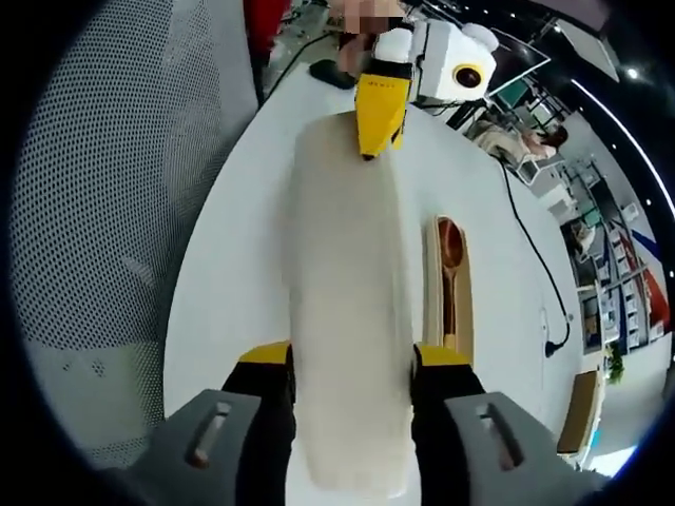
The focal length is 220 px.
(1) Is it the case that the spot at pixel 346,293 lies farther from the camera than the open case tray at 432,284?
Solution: no
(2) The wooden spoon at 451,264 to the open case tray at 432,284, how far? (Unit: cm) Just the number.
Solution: 3.3
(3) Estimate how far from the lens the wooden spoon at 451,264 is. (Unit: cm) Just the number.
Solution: 22.6
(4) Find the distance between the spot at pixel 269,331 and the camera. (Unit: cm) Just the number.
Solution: 15.3
